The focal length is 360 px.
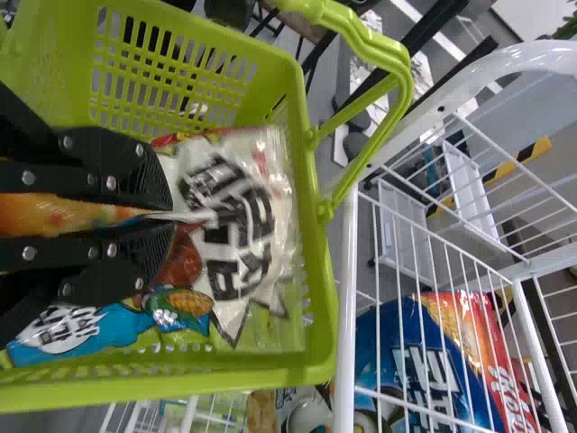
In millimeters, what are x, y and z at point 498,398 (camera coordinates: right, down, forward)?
(186, 167, 318)

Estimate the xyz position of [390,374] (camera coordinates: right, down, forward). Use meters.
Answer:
(0.094, 0.154, 0.339)

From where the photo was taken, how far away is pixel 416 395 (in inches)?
12.70

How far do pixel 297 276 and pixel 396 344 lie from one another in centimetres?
13.5

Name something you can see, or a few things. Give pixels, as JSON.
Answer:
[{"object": "green basket", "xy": [320, 271]}, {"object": "white bag", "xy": [239, 226]}]

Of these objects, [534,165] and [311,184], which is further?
[534,165]

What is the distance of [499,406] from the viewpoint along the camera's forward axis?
313mm

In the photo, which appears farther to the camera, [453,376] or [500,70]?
[453,376]

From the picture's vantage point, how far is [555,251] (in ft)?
1.300

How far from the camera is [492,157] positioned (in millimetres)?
1774

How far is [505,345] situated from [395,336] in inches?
4.55

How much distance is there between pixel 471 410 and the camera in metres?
0.299

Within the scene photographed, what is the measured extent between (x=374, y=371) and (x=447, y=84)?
265 mm

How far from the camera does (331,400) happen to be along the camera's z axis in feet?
1.197

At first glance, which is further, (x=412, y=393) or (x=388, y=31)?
(x=388, y=31)

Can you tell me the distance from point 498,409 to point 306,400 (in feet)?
0.600

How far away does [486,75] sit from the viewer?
235mm

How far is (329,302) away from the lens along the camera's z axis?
27.0 cm
